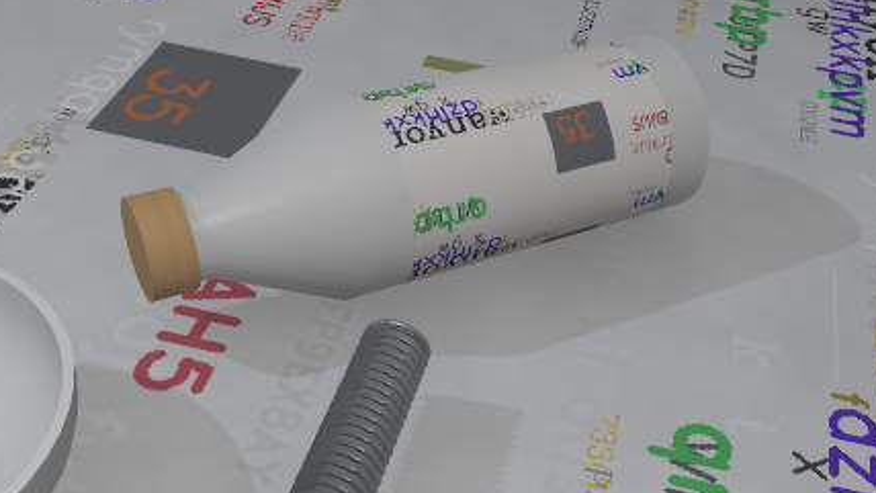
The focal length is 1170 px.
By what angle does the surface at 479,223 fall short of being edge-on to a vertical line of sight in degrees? 5°
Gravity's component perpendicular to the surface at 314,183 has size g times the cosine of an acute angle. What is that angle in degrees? 43°
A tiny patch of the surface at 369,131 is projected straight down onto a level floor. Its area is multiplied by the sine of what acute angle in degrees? 75°
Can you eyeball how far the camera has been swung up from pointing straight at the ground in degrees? 50°
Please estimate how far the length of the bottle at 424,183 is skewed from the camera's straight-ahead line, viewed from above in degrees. 61°
